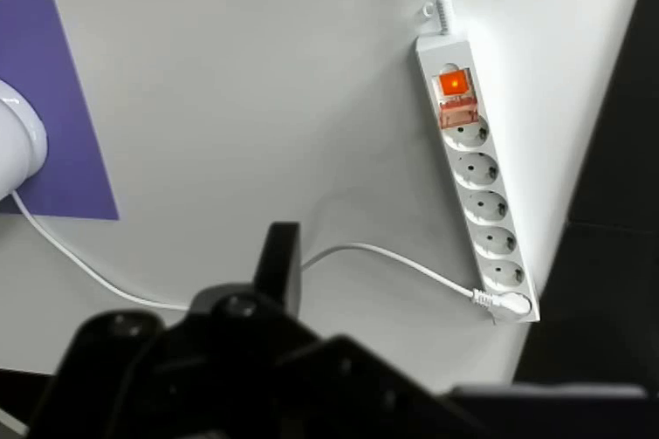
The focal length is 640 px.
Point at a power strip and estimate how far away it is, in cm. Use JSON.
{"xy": [462, 120], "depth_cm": 56.4}
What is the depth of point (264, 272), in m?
0.13
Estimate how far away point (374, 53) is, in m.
0.59
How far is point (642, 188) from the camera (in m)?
0.62
